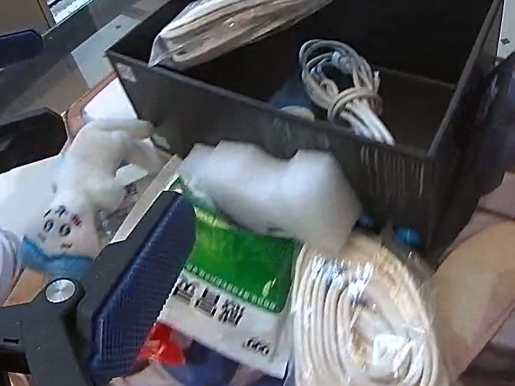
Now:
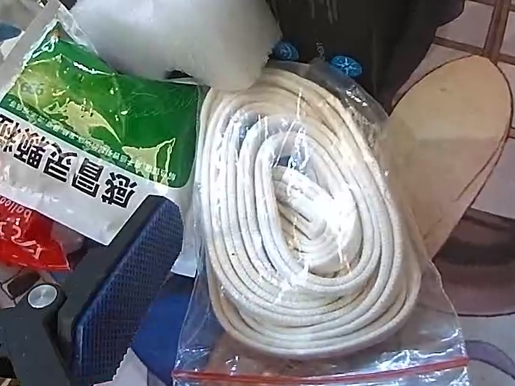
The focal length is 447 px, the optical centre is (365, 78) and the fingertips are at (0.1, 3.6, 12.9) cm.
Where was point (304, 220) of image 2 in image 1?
[371, 344]
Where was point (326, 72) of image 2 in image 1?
[393, 241]
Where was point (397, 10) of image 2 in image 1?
[449, 184]
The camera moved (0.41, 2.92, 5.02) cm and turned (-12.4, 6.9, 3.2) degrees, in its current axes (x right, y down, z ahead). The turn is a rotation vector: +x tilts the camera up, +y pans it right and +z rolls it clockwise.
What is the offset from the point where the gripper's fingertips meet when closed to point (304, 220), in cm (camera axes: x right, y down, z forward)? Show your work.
Same point in image 1: (371, 344)
Lens distortion: too large to triangulate
Estimated depth ≈ 11.4 cm
Right of the camera ≈ -1.6 cm
Down from the camera ≈ 3.8 cm
Offset = (right, down, depth) - fingertips = (-1.6, 3.8, 11.4) - (0.1, 3.6, 12.9) = (-1.7, 0.2, -1.5) cm
Between the fingers? yes
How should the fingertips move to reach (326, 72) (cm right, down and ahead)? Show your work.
Same point in image 1: (393, 241)
Lens distortion: too large to triangulate
Estimated depth ≈ 13.5 cm
Right of the camera = (x - centre x) × depth / focal length = (326 - 365) × 13.5 / 447 = -1.2 cm
Down from the camera = (y - centre y) × depth / focal length = (72 - 78) × 13.5 / 447 = -0.2 cm
Offset = (right, down, depth) - fingertips = (-1.2, -0.2, 13.5) - (0.1, 3.6, 12.9) = (-1.3, -3.8, 0.6) cm
Between the fingers? no
